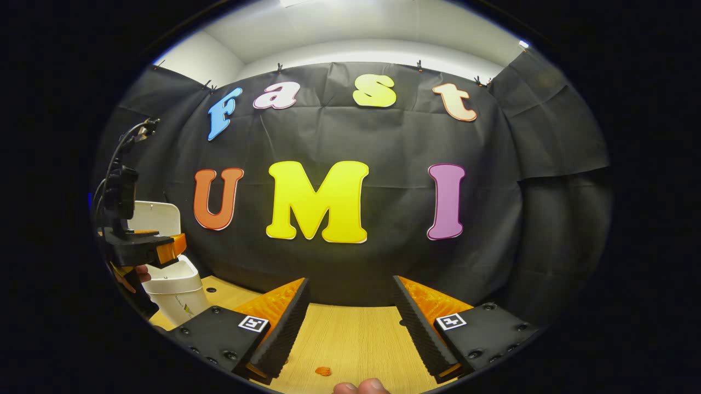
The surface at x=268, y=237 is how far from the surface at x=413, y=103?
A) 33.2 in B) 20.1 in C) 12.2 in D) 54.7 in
A

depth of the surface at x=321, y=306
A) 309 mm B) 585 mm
B

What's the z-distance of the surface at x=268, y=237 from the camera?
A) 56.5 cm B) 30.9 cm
A

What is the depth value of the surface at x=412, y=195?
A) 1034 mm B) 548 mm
B

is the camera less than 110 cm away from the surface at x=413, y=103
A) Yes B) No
A

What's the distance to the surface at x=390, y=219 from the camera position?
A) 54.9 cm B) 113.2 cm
A

